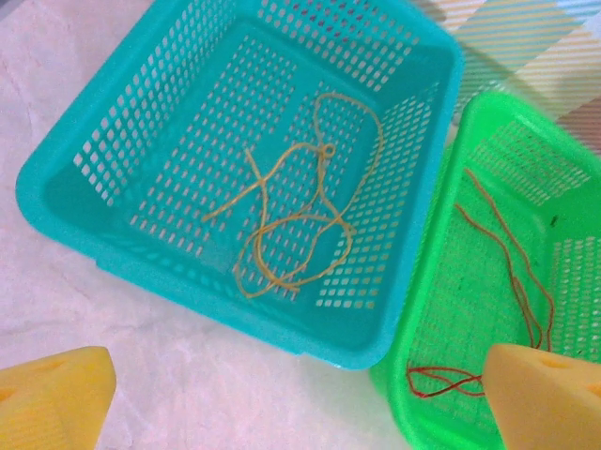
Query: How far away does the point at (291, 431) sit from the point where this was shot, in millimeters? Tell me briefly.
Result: About 326 millimetres from the camera.
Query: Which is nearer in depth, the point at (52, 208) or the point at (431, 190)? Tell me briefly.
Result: That would be the point at (52, 208).
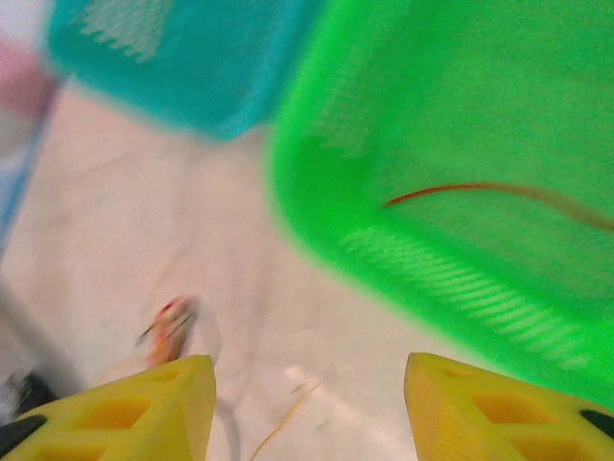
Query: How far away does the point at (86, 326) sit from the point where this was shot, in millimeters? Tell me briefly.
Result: About 450 millimetres from the camera.
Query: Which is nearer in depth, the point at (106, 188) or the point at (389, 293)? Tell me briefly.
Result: That would be the point at (389, 293).
